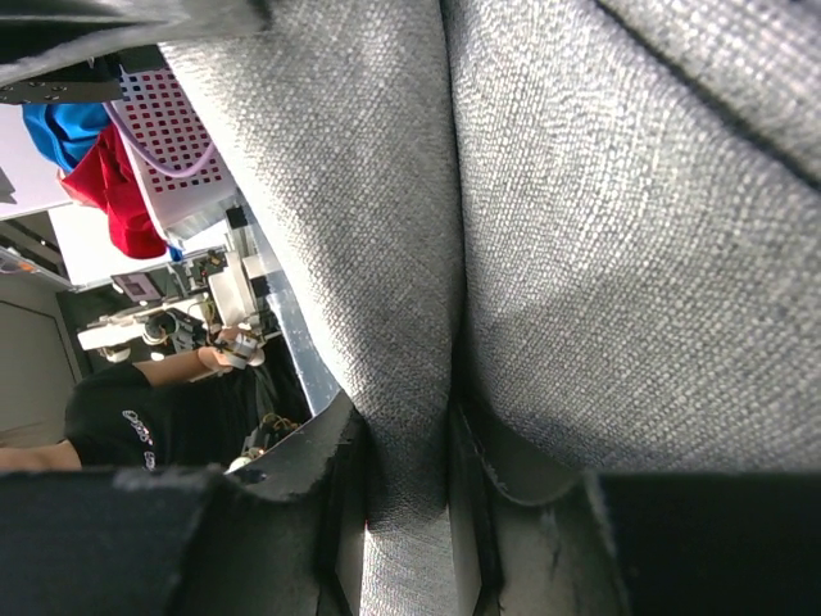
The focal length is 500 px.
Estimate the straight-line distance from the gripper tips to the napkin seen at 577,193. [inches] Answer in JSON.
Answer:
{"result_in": 3.4}
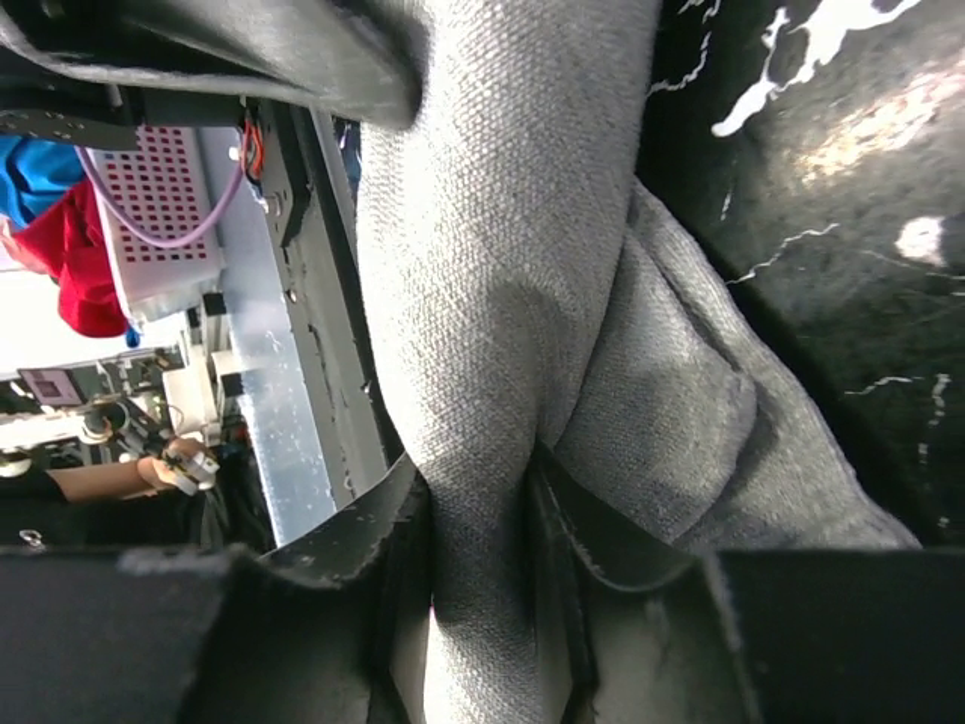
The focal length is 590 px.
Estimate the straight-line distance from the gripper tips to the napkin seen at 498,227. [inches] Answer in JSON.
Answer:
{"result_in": 2.6}
